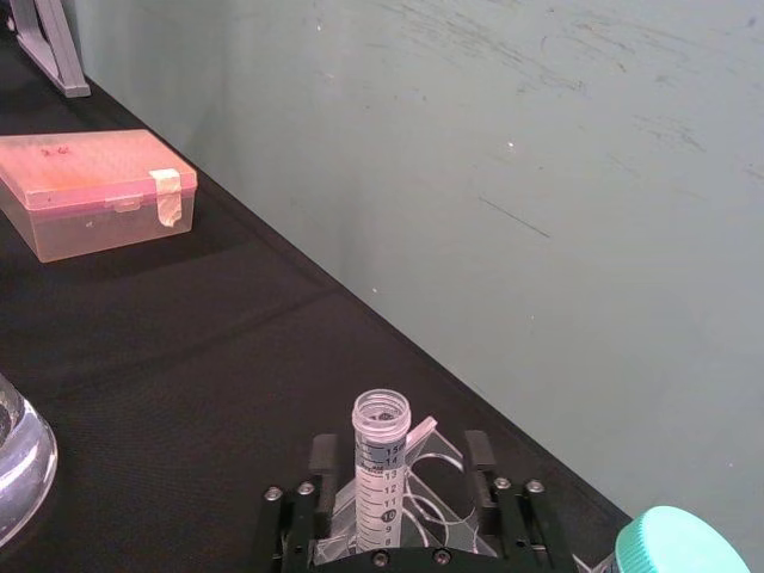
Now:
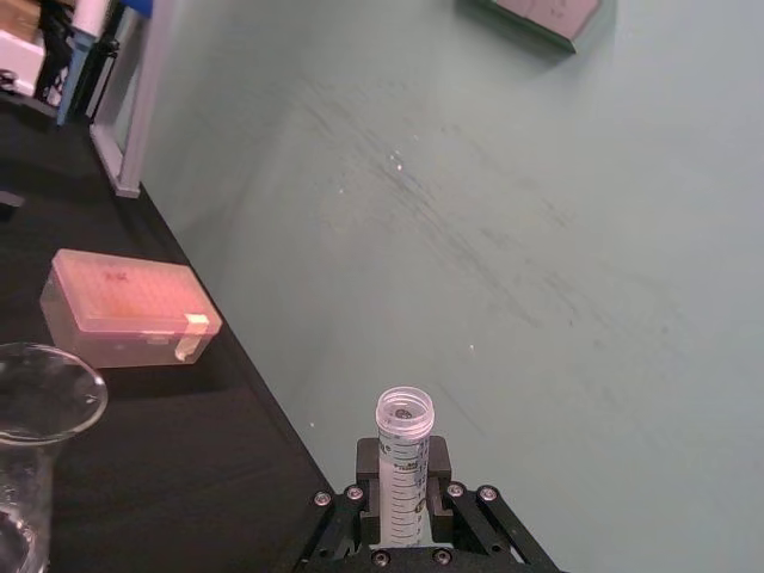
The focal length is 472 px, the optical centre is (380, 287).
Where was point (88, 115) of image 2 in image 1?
[11, 27]
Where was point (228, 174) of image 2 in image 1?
[204, 65]
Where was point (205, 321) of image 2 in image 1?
[176, 175]
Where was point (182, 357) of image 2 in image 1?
[170, 224]
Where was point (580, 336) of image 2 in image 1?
[637, 78]
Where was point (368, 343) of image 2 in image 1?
[401, 184]
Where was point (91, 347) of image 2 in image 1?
[54, 231]
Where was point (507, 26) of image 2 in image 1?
out of view
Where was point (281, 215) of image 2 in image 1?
[269, 85]
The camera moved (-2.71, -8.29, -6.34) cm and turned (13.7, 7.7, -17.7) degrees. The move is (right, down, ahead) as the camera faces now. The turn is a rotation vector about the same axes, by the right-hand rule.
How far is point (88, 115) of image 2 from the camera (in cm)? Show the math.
Same point in image 1: (11, 27)
Lens distortion: small
Corrected for the turn = (11, 27) rotated by (-13.7, -7.7, 17.7) degrees = (37, 37)
Parallax in y = 37 - 115 = -78 px
Pixels from centre = 37 - 287 = -250 px
Depth = (focal length * move down - pixels from centre * move ahead) / parallax = (472 * (-8.29) - (-250) * (-6.34)) / (-78) = (-3912.88 - 1585) / (-78) = -5497.88 / (-78) = 70.5 cm
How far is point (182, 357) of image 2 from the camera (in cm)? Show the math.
Same point in image 1: (170, 224)
Lens distortion: small
Corrected for the turn = (170, 224) rotated by (-13.7, -7.7, 17.7) degrees = (109, 261)
Parallax in y = 261 - 357 = -96 px
Pixels from centre = 261 - 287 = -26 px
Depth = (focal length * move down - pixels from centre * move ahead) / parallax = (472 * (-8.29) - (-26) * (-6.34)) / (-96) = (-3912.88 - 164.84) / (-96) = -4077.72 / (-96) = 42.5 cm
